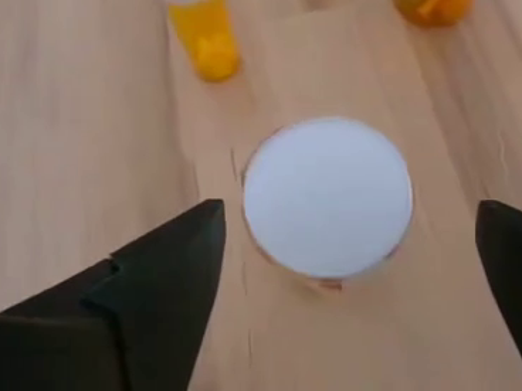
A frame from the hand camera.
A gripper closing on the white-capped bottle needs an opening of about 0.044 m.
